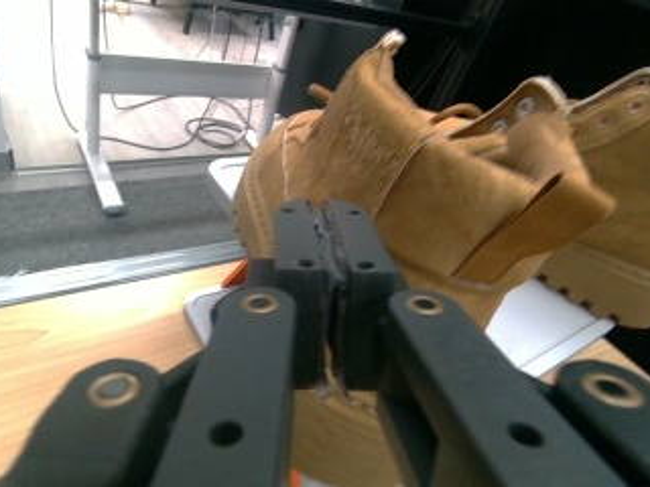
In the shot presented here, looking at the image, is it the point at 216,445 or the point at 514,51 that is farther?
the point at 514,51

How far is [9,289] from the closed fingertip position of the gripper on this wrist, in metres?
1.270

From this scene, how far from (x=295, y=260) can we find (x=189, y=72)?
174.8 centimetres

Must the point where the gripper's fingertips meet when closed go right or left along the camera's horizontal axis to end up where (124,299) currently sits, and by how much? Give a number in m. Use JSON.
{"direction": "left", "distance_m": 0.196}

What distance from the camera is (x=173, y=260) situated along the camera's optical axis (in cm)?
133.4

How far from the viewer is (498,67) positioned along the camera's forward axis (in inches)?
58.65

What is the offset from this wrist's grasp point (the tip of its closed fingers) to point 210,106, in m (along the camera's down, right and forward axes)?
(-0.704, -0.590, 2.125)

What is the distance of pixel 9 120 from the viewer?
1.590 metres

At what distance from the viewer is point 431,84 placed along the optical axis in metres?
1.567

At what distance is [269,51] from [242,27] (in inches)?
15.64

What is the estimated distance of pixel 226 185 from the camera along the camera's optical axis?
1.094ft

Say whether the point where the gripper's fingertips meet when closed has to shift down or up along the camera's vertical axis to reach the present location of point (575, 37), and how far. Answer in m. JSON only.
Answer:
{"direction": "up", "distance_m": 0.579}

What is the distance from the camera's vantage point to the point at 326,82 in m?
1.882

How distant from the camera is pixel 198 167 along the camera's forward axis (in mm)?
1788

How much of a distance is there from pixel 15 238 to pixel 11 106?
79.5cm

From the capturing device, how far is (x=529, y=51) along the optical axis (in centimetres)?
140.6

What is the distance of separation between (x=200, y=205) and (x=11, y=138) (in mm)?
736

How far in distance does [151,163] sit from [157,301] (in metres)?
1.415

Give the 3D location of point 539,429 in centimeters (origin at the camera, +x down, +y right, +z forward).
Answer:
(2.1, 2.5, 5.3)

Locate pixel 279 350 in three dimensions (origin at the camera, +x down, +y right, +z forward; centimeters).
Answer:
(1.6, -0.7, 6.4)

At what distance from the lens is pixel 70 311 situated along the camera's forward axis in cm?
39.3

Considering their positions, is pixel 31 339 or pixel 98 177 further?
pixel 98 177

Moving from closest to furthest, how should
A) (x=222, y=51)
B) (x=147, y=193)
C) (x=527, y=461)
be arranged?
(x=527, y=461)
(x=147, y=193)
(x=222, y=51)

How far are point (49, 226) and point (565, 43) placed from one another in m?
1.620

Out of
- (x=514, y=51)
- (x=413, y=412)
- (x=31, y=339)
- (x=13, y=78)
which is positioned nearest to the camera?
(x=413, y=412)

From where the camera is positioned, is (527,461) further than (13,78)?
No

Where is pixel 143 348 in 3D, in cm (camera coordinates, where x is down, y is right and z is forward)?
(9.6, -16.7, 39.1)
